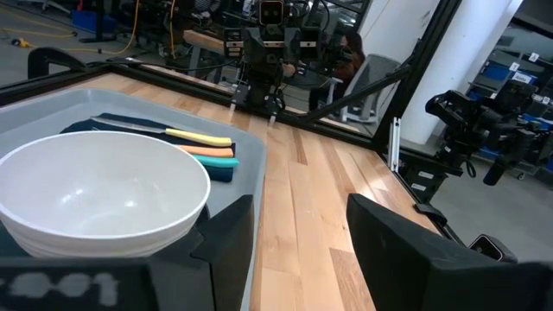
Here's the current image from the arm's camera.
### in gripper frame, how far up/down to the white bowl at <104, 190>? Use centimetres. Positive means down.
6.8

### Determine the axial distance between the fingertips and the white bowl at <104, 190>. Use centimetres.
15.1

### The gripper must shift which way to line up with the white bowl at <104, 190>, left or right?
left

